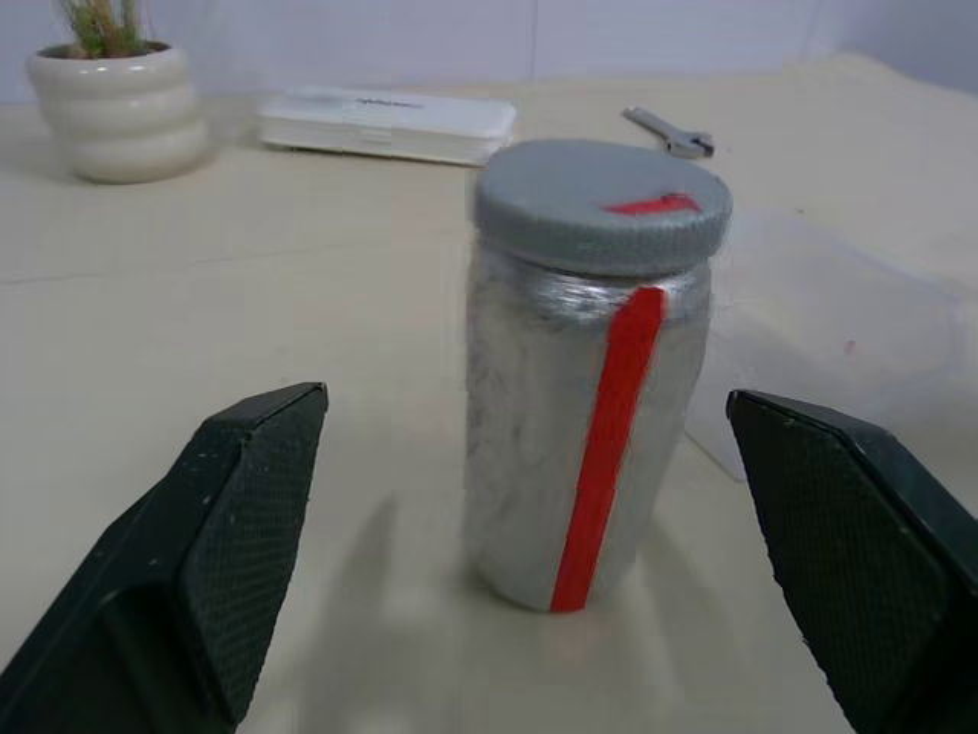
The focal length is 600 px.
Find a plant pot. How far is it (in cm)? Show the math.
Position in the image: (119, 107)
Endpoints: (52, 129), (192, 88)
Span in the image = sqrt((192 - 52)^2 + (129 - 88)^2) = 146 px
Physical span ≈ 8.8 cm
Distance = focal length * physical span / span in the image = 600 * 8.8 / 146 = 36.2 cm
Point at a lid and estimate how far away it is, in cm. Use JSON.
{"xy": [601, 204], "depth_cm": 10.8}
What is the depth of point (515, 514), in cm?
14.4
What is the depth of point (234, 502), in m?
0.066
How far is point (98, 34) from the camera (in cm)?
36.2
